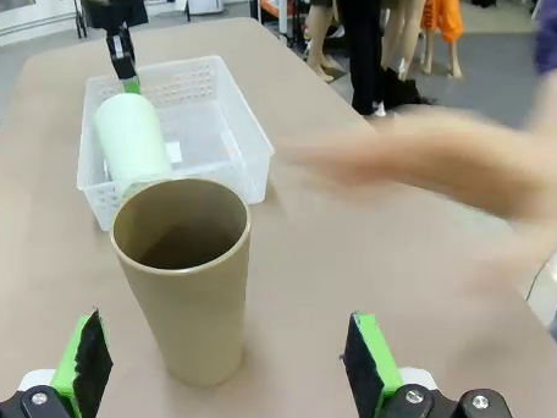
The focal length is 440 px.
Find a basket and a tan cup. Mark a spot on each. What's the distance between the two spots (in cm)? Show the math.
Basket: at (216, 142), depth ≈ 62.7 cm
Tan cup: at (182, 234), depth ≈ 32.1 cm
Gap across the image ≈ 10.2 cm
Depth gap = 62.7 − 32.1 = 30.6 cm
Distance = √(gap across the image² + depth gap²) = √(10.2² + 30.6²) = 32.3 cm
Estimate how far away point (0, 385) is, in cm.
34.3
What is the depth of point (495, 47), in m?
3.150
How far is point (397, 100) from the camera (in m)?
2.315
